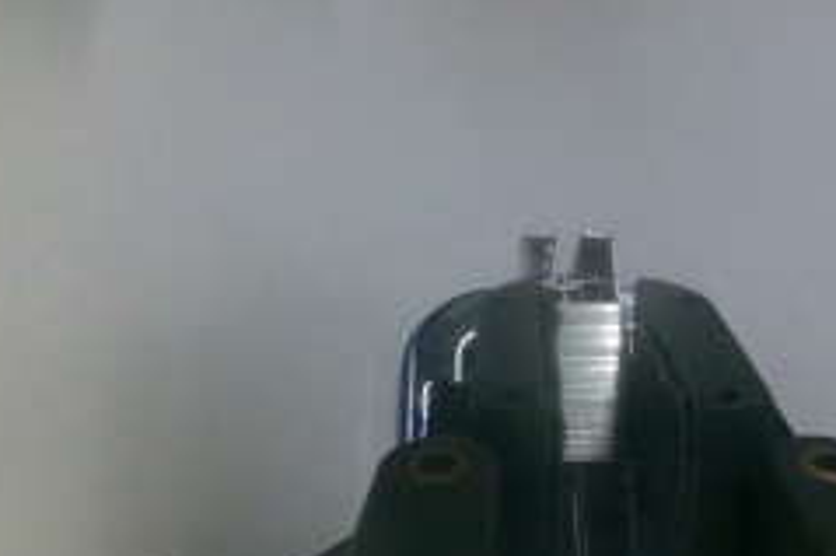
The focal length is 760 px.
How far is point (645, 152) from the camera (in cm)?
18.0
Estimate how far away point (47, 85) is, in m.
0.186
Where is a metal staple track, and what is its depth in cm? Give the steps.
Position in the image: (585, 379)
Endpoints: (591, 302), (591, 459)
Apparent span = 459 - 302 = 157 px
Actual span ≈ 2.0 cm
Distance from the camera = focal length · actual span / apparent span = 760 · 2.0 / 157 = 9.7 cm
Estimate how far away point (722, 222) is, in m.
0.170
